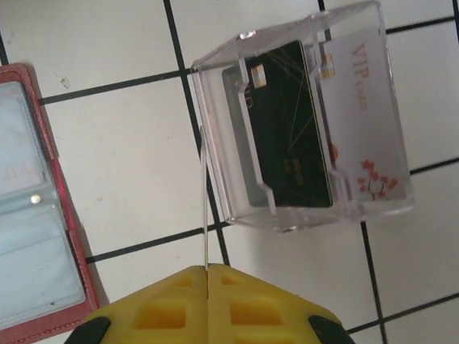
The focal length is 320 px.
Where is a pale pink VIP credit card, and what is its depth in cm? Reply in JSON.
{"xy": [357, 91], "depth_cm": 15.8}
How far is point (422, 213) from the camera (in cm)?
22.8
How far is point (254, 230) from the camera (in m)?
0.210
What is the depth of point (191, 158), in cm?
20.2
